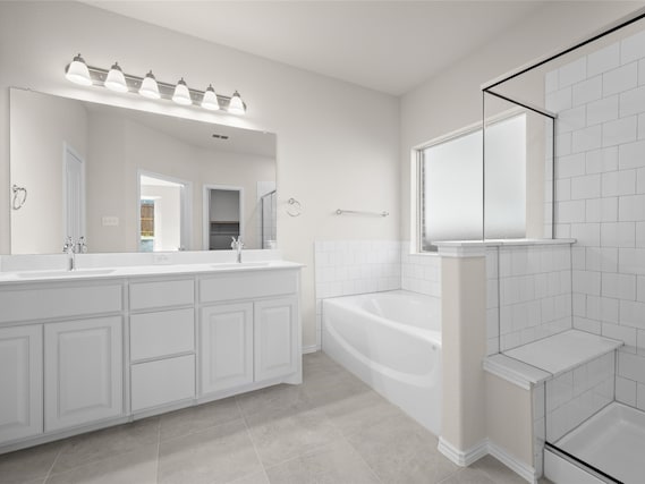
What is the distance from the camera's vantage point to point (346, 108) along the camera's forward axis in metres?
3.12

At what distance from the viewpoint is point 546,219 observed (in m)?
2.04

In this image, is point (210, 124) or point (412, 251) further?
point (412, 251)

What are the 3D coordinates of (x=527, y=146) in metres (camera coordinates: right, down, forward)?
(1.44, -0.67, 2.15)

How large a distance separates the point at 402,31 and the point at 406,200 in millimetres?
1564

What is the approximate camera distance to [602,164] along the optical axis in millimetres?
1742

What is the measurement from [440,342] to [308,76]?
8.46 feet

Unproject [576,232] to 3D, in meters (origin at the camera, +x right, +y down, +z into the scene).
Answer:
(1.54, -0.05, 1.86)

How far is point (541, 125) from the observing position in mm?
2067

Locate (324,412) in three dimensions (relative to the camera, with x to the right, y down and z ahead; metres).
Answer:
(0.02, 1.06, 1.93)

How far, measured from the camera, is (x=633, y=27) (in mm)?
1540

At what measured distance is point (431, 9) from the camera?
7.06ft

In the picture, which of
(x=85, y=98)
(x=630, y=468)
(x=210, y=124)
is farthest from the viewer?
(x=210, y=124)

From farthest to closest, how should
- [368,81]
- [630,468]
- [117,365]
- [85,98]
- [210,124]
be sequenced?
[368,81]
[210,124]
[85,98]
[117,365]
[630,468]

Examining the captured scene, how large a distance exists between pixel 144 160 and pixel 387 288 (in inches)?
99.4

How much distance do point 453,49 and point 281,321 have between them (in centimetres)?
262

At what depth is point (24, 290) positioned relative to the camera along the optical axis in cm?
155

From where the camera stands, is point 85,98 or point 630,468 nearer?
point 630,468

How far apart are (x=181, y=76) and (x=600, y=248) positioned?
3.05 meters

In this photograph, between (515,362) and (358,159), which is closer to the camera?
(515,362)

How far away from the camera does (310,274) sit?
9.58 ft

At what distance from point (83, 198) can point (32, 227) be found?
1.06 feet

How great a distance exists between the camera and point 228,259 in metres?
2.58
